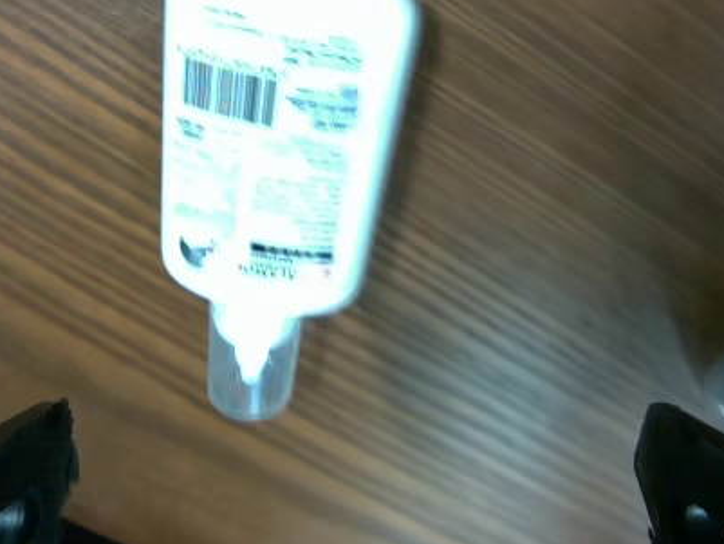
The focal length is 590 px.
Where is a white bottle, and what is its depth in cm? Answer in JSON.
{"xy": [291, 28], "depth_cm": 13.4}
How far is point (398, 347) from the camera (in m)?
0.213
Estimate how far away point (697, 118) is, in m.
0.166
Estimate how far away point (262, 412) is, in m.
0.206
